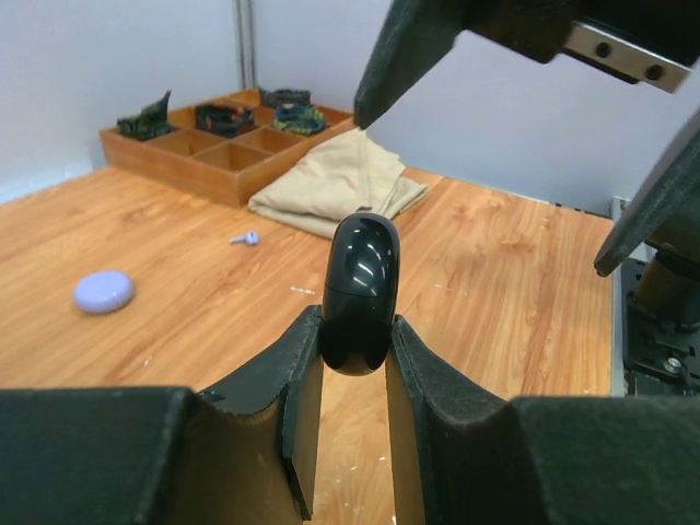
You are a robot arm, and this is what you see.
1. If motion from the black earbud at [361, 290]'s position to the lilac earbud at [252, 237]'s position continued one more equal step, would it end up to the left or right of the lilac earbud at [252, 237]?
left
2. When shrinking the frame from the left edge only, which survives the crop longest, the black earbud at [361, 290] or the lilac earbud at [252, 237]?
the black earbud
